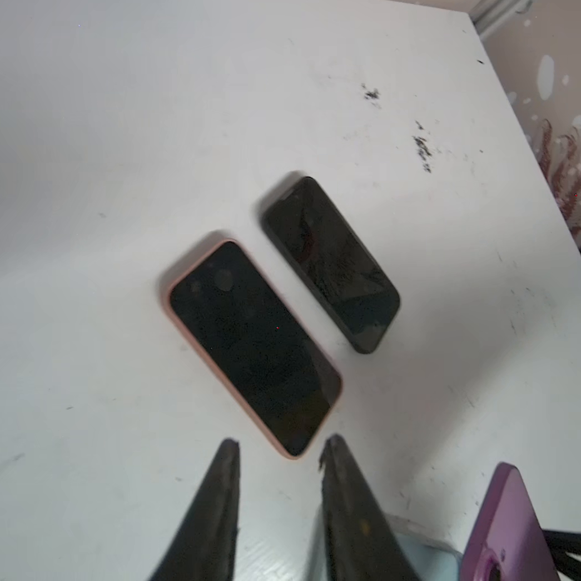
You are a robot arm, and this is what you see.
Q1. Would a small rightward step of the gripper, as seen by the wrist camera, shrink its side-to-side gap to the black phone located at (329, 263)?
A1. yes

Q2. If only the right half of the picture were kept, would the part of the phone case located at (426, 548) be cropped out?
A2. no

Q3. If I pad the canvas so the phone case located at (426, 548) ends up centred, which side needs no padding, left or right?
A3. left

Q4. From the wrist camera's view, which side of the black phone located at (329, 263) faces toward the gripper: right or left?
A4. left

